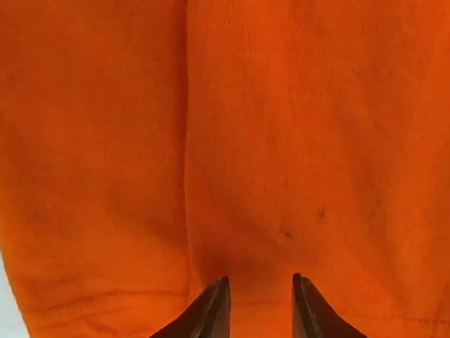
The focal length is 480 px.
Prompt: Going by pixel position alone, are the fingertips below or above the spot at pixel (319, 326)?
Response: The fingertips appear above the spot at pixel (319, 326) in the picture.

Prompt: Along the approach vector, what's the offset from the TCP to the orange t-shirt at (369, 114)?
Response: Estimated 3.1 centimeters.

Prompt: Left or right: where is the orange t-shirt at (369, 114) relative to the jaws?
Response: Right for the orange t-shirt at (369, 114).

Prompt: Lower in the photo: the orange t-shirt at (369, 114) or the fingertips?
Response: The fingertips are lower in the photo.

